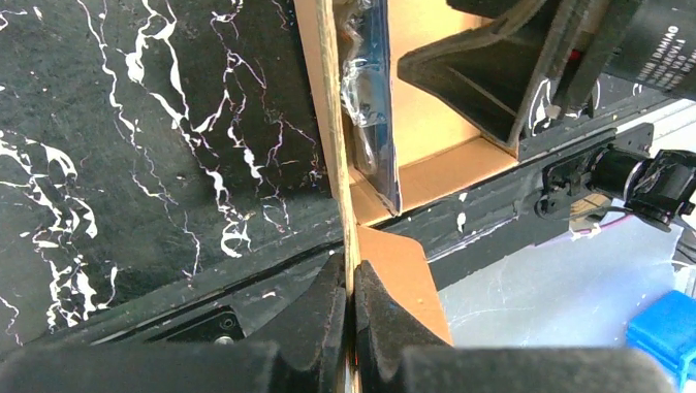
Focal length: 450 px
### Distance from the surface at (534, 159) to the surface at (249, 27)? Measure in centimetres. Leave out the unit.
37

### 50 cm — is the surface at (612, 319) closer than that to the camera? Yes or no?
no

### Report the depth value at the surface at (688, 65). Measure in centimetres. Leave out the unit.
19

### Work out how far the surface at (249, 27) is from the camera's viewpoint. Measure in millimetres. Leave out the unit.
357

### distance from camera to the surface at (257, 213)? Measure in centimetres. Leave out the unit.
42

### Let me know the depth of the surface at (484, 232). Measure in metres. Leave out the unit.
0.56

